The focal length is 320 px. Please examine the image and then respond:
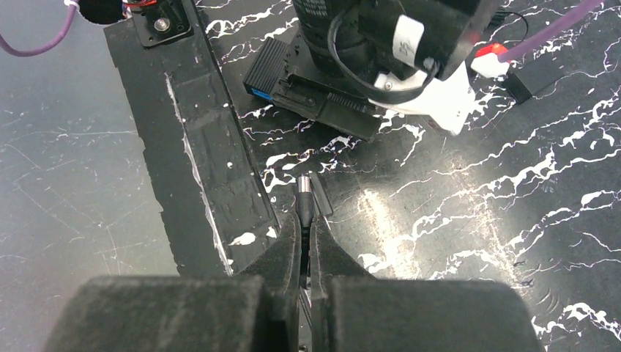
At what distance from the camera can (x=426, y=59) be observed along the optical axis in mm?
161

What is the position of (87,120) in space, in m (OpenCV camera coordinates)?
(-0.283, -0.074, 0.398)

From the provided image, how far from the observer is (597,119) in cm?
37.6

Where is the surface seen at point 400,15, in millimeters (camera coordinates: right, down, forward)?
(44, -81, 156)

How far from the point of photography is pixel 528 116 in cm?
37.9

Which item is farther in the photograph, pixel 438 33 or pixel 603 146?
pixel 603 146

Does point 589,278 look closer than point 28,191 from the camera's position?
Yes

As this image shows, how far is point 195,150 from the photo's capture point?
1.268 ft

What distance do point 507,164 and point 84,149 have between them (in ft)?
1.68

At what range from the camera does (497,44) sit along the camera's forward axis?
389 millimetres

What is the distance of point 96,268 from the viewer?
0.36 m

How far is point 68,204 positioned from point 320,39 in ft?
1.18

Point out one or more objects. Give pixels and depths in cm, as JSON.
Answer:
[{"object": "black strip", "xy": [198, 147], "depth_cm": 38.7}, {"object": "thin black barrel connector", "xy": [304, 192], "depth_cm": 14.2}]

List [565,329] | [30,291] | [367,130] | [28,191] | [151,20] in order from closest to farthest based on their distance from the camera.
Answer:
[367,130], [565,329], [30,291], [28,191], [151,20]

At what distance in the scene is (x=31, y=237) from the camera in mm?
370

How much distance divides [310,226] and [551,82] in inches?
15.27

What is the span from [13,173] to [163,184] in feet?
0.63

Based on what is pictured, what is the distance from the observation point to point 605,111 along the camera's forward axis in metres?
0.38
